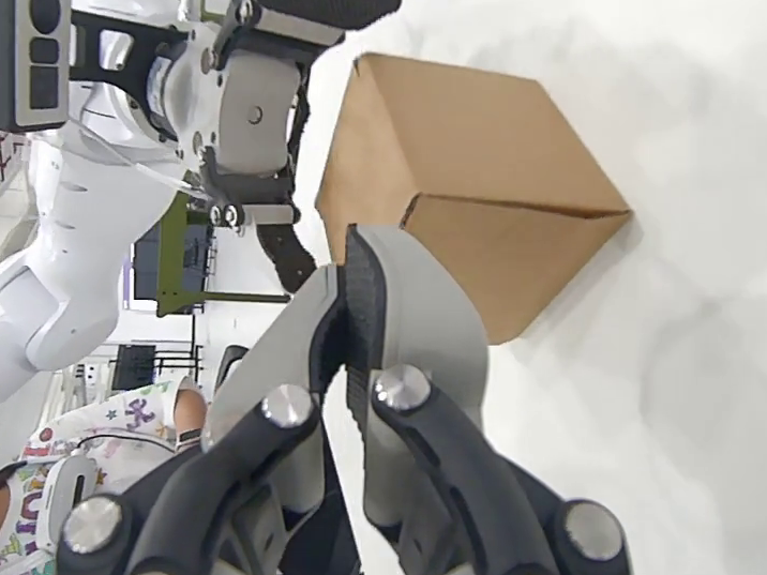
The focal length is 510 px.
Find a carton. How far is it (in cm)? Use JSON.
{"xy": [459, 178], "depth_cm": 16.1}
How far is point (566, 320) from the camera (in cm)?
20.4
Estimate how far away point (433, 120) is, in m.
0.179
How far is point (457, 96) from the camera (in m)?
0.194
